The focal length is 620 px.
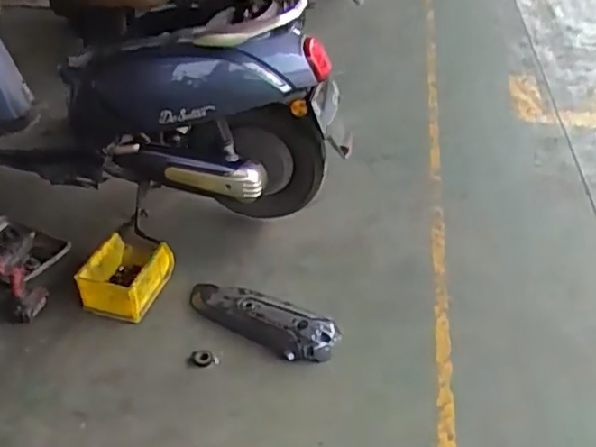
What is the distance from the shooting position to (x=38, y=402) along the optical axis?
1.633 m

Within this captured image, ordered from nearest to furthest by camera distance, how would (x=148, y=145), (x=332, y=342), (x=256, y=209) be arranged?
(x=332, y=342) < (x=148, y=145) < (x=256, y=209)

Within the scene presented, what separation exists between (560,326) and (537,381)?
0.217 metres

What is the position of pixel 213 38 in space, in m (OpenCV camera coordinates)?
(-0.232, -0.506, 1.677)

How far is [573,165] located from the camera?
2.450 meters

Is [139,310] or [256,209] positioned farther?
[256,209]

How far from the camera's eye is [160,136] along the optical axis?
76.81 inches

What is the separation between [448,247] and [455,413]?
55.8 cm

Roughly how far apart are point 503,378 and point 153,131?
1.270 m

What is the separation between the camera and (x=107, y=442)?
1.537 meters

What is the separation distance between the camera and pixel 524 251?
80.67 inches

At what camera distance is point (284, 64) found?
6.101ft

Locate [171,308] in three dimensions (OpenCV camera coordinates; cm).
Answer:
(-40.3, 27.2, 195.2)

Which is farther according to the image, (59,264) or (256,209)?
(256,209)

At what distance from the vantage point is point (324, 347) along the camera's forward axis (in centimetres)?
172.8

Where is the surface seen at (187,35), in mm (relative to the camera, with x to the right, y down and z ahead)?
(-314, -537, 1750)

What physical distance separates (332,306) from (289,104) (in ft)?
2.091

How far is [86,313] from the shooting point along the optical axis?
1880mm

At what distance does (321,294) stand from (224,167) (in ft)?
1.675

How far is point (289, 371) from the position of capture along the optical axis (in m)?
1.730

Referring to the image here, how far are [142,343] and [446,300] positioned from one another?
0.929m

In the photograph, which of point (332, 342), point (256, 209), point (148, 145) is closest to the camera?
point (332, 342)
